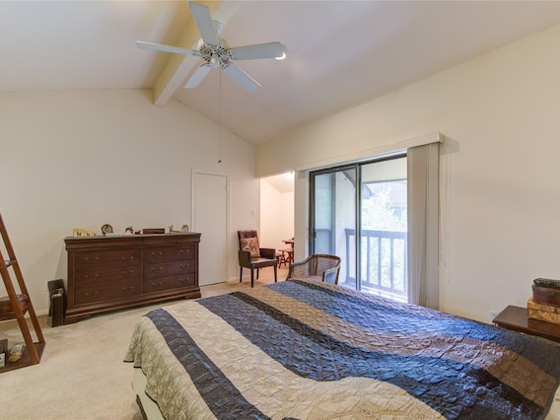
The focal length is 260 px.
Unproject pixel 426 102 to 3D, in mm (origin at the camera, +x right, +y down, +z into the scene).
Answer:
(1562, -1152, 2802)

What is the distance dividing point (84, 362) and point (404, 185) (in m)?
3.75

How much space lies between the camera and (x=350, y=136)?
3570 millimetres

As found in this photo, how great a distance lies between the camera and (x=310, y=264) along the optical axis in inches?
137

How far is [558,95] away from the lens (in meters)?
2.03

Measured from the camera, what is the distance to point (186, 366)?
1094 mm

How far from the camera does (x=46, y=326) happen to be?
300 cm

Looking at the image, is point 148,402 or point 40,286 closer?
point 148,402

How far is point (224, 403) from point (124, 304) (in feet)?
10.6

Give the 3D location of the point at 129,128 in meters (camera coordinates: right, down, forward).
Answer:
(-2.34, -1.27, 4.03)

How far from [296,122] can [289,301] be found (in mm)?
3253

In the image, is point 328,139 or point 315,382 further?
point 328,139

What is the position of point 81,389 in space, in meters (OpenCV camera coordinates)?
(-1.49, 1.35, 1.93)

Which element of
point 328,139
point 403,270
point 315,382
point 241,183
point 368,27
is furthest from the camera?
point 241,183

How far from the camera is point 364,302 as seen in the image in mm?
1836

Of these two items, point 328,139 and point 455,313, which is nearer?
point 455,313

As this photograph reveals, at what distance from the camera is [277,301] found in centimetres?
184

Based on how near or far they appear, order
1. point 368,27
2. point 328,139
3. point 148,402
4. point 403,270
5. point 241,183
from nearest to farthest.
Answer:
point 148,402, point 368,27, point 403,270, point 328,139, point 241,183

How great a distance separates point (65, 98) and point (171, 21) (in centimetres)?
207

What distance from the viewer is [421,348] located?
121 cm

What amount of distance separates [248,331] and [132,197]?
3522 millimetres

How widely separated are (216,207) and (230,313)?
11.5 feet

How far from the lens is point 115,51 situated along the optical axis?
9.81 ft
